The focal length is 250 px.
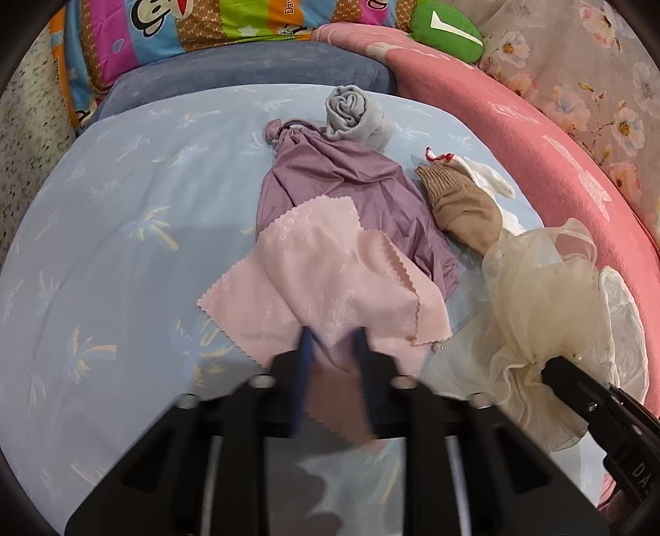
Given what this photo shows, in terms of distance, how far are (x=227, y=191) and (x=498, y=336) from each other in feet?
0.700

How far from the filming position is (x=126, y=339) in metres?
0.102

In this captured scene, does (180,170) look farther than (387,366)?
Yes

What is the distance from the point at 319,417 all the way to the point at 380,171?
0.536 ft

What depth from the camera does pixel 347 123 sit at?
174mm

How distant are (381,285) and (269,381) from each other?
70 millimetres

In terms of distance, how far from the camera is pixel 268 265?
5.30 inches

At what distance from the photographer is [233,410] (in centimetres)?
6.2

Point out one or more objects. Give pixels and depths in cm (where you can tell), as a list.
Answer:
- rolled grey sock (354, 111): 16.4 cm
- tan sock (461, 210): 15.3 cm
- pink cloth (330, 280): 12.3 cm
- green pillow (446, 24)
- purple drawstring bag (351, 185): 17.6 cm
- blue cushion (247, 69): 36.5 cm

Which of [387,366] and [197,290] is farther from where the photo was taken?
[197,290]

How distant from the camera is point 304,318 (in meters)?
0.121

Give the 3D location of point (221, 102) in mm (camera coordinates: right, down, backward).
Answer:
(-144, -211, -245)

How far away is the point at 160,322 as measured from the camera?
0.112 m

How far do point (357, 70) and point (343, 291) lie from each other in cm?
60.8

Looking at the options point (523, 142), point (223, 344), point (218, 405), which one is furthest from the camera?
point (523, 142)

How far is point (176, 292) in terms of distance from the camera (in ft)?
0.404

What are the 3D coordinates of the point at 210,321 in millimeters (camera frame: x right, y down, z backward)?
(-66, 27, -119)

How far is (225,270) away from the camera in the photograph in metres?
0.135
